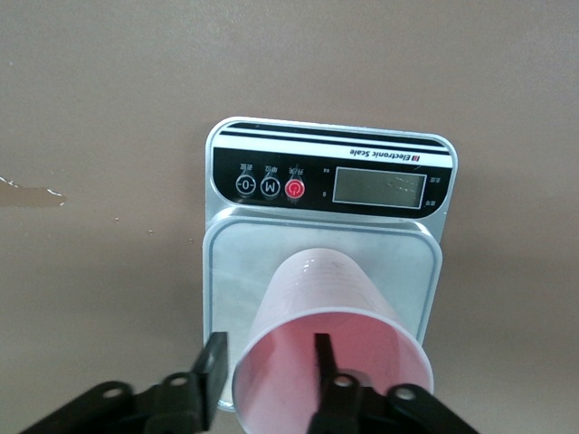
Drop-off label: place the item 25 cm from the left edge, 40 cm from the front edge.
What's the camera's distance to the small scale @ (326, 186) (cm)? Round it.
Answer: 21
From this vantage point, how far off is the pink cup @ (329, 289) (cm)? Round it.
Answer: 15
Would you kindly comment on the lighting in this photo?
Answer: The lighting is rather dim, with the corners looking darker.
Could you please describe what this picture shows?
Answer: A pink cup stands on an electronic scale on a plain brownish surface, with black gripper fingers in the foreground and a little liquid off to the left.
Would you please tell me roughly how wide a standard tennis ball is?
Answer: A standard tennis ball is about 6.7 cm in diameter.
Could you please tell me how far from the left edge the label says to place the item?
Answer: 25 cm
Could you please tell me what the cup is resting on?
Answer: The electronic scale
